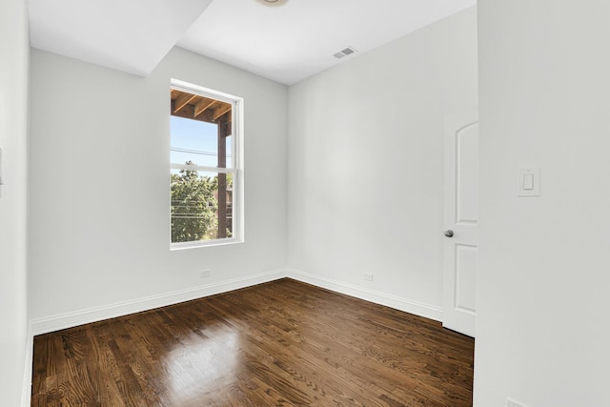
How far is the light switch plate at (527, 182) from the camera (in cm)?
130.0
